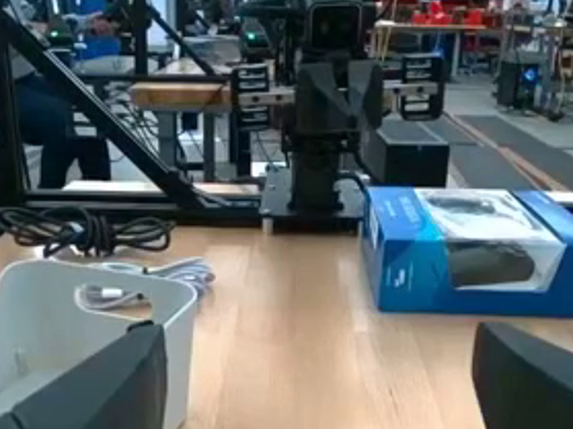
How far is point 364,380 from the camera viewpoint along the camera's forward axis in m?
0.46

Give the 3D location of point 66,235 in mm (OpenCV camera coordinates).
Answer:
(-228, 22, 683)

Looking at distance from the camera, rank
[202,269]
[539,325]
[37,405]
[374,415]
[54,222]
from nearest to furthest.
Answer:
1. [37,405]
2. [374,415]
3. [539,325]
4. [202,269]
5. [54,222]

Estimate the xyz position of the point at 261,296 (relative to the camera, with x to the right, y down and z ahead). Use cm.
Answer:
(-2.2, 7.3, 58.8)

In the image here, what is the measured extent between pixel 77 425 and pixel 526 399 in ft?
0.19

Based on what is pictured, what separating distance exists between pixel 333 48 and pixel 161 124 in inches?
68.21

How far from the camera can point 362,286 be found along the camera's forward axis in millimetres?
611

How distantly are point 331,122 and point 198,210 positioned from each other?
0.25m

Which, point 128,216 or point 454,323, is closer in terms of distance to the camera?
point 454,323

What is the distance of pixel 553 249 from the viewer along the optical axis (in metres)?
0.55

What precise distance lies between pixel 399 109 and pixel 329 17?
101 millimetres

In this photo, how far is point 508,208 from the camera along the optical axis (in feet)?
2.08

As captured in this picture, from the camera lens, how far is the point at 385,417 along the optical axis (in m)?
0.42

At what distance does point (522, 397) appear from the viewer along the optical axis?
3.56 inches

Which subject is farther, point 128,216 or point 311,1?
point 128,216

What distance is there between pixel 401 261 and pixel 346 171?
236mm

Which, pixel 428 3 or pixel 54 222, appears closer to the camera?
pixel 54 222

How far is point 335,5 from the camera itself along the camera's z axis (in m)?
0.57

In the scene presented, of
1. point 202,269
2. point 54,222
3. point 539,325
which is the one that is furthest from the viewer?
point 54,222

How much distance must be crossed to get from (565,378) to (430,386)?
385 mm

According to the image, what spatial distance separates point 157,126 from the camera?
7.407ft

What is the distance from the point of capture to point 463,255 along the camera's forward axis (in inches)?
21.62

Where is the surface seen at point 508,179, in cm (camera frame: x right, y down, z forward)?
(120.8, -18.7, 368.6)
